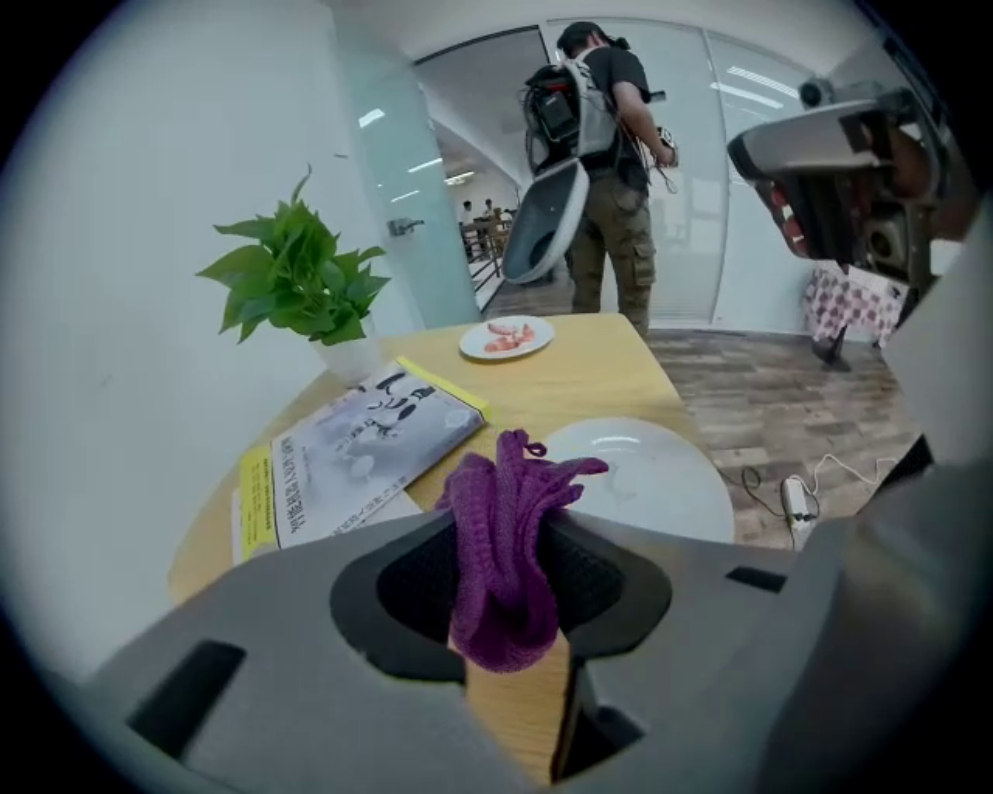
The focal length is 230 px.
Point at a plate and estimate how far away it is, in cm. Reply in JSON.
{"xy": [505, 337], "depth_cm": 37.5}
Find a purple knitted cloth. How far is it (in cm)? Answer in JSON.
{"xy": [498, 605], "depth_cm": 7.7}
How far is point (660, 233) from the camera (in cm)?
128.8
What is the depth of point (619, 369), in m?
0.267
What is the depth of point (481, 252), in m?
3.605
